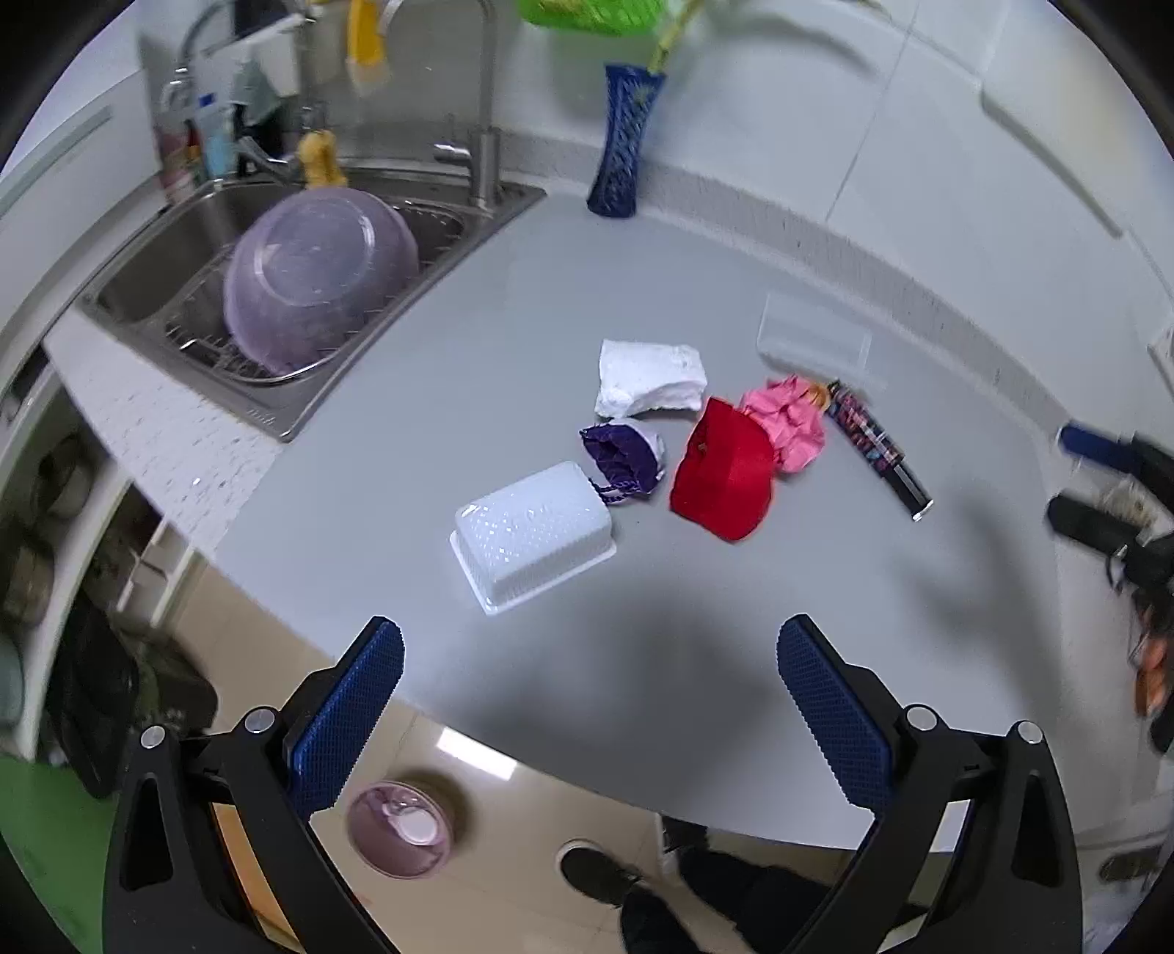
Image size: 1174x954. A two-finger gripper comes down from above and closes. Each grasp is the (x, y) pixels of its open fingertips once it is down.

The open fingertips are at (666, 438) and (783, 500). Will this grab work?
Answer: Yes

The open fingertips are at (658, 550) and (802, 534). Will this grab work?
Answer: No

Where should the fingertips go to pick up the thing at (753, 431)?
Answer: [[671, 430], [783, 516]]

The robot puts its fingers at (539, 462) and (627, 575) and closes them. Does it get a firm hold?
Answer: Yes

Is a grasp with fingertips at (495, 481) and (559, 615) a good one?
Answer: Yes

